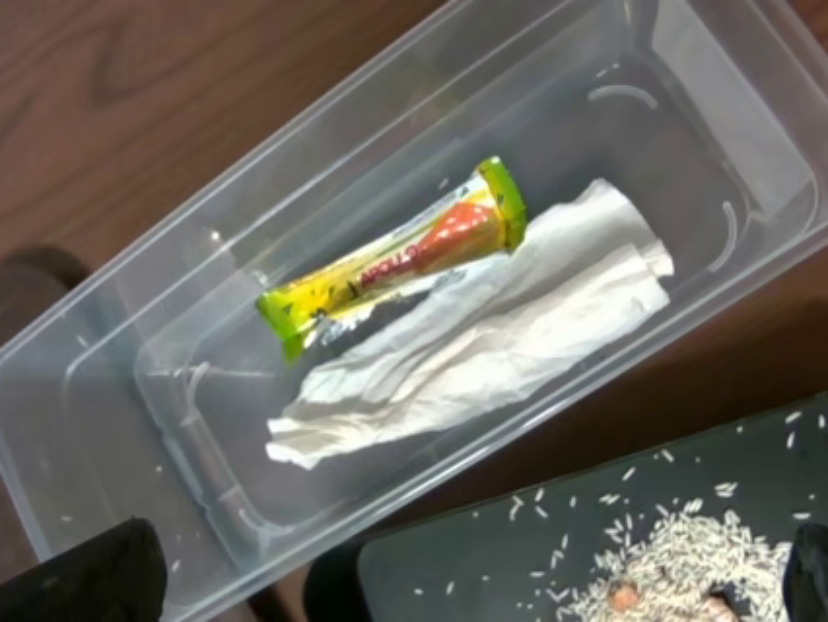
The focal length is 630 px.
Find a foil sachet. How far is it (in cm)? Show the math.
Pixel: (395, 263)
Edges: (279, 337), (519, 193)
Size in pixels = sqrt((519 - 279)**2 + (337 - 193)**2) = 280 px
True size ~ 13.2 cm
Distance = focal length * true size / size in pixels = 630 * 13.2 / 280 = 29.7 cm
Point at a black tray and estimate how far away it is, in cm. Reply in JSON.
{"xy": [432, 582], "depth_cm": 31.3}
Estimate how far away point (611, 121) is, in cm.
29.6
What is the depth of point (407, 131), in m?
0.307
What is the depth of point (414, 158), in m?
0.312
